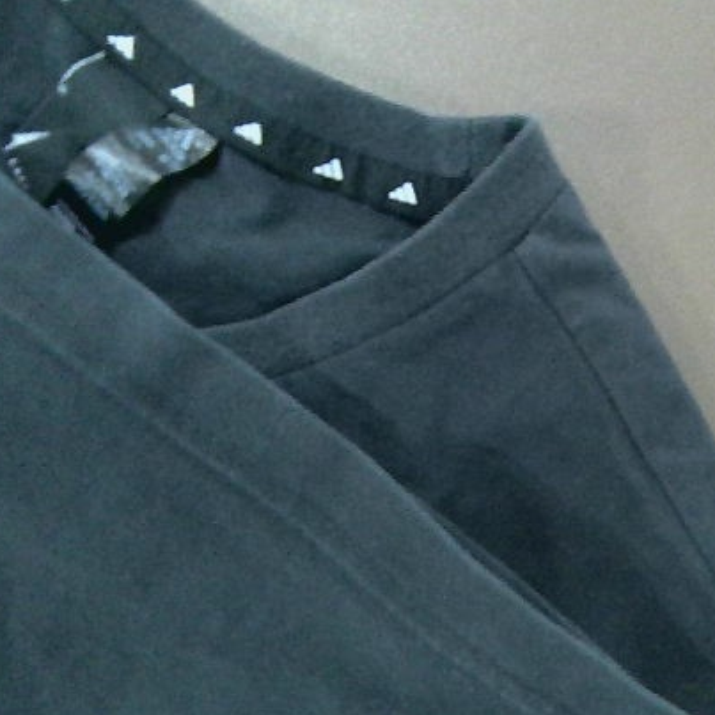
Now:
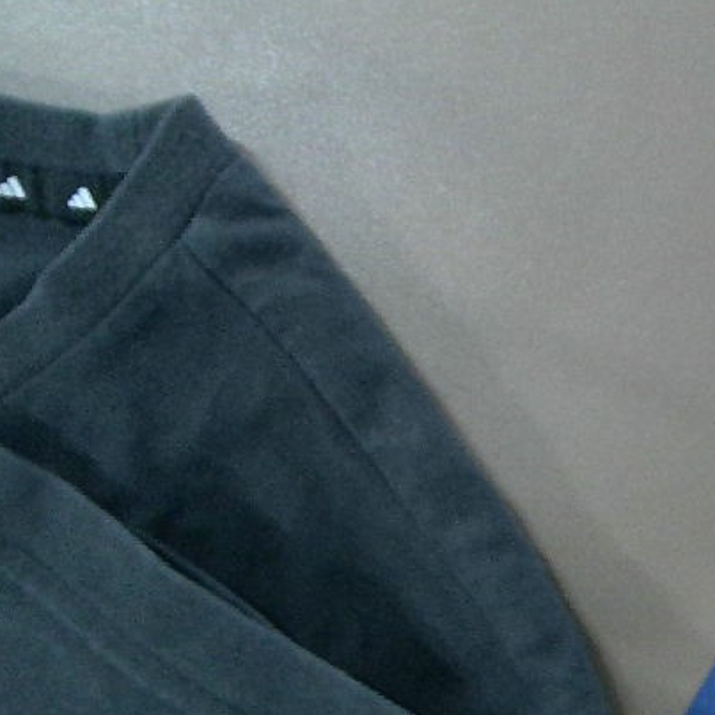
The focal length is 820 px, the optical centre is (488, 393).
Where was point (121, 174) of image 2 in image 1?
[454, 180]
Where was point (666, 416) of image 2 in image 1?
out of view
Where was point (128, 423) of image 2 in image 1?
[431, 407]
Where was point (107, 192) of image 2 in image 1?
[433, 192]
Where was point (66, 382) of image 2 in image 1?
[376, 361]
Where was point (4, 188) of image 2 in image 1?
[325, 168]
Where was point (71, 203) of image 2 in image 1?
[393, 194]
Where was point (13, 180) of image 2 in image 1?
[335, 162]
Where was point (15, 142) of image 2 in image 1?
[344, 128]
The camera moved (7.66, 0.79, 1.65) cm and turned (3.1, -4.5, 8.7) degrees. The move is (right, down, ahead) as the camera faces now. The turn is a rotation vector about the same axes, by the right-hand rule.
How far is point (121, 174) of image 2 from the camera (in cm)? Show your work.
In image 1: (454, 180)
Lens distortion: small
Corrected for the turn = (454, 180) rotated by (-3.1, 4.5, -8.7) degrees = (490, 230)
Shift in x = 490 − 121 = 369 px
Pixels from centre = 490 − 488 = 2 px
Depth = (focal length × move right − pixels from centre × move ahead) / shift = (820 × 7.66 − 2 × 1.65) / 369 = (6281.2 − 3.3) / 369 = 6277.9 / 369 = 17.0 cm
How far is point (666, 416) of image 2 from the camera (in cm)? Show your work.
In image 1: out of view, so can't triangulate
Depth ≈ 16.2 cm
